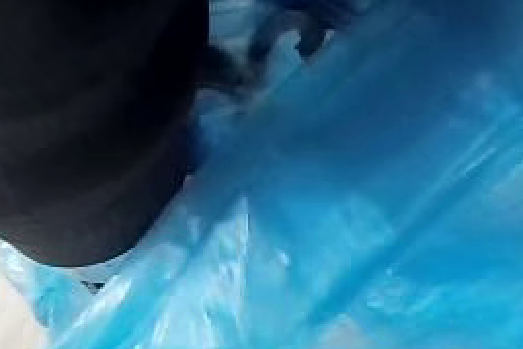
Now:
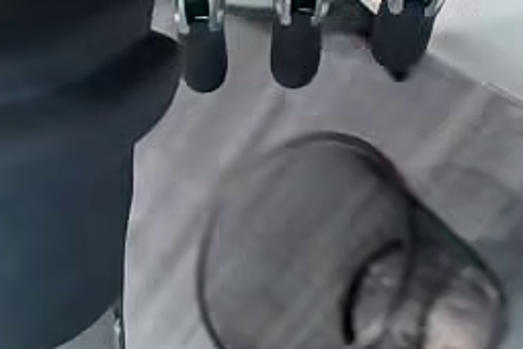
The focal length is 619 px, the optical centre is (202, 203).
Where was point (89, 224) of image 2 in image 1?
on the gripper
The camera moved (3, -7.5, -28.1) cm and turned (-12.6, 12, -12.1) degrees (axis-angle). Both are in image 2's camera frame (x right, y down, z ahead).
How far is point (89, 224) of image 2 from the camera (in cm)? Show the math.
Same point in image 1: it moves with the camera, so can't triangulate
Estimated depth ≈ 6.9 cm
